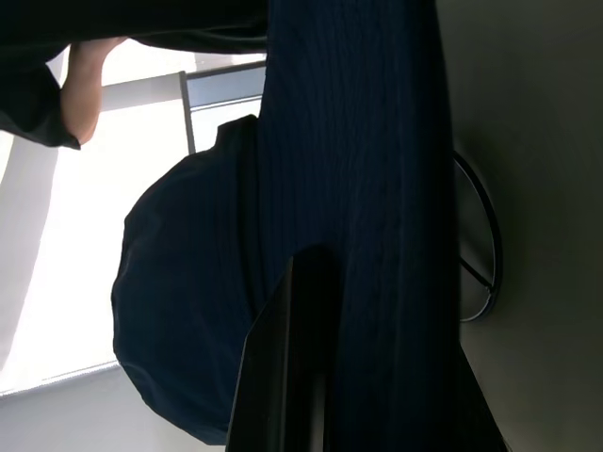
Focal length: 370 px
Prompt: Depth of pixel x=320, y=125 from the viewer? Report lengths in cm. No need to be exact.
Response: 10 cm

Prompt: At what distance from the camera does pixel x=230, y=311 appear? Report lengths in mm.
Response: 131 mm

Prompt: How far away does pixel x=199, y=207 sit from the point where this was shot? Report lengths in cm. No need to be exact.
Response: 14 cm

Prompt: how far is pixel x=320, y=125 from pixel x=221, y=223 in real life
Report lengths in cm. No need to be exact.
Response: 6 cm

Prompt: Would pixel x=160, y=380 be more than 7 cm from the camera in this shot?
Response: yes

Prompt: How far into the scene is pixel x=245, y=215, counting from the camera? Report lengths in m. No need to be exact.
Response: 0.14 m

